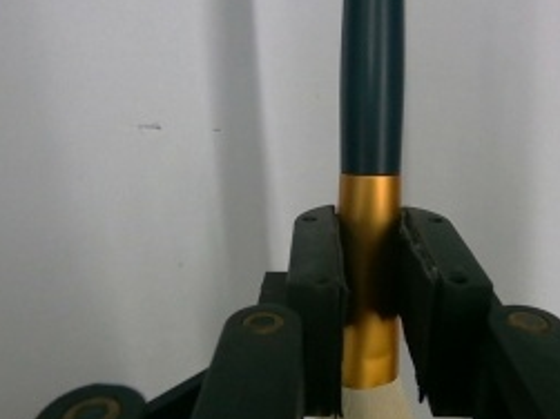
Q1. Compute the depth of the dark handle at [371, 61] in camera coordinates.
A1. It's 8 centimetres away.

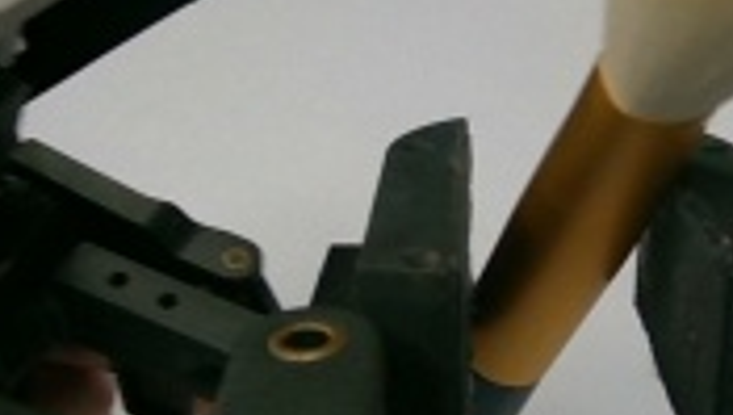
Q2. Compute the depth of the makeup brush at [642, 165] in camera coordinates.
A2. It's 8 centimetres away.

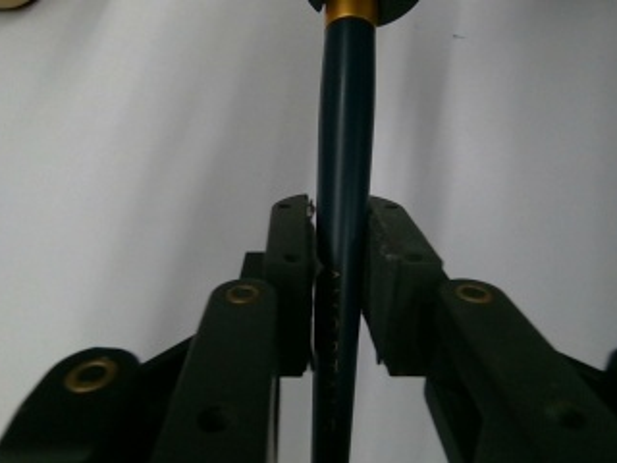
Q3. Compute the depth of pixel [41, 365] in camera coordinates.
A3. It's 15 centimetres away.

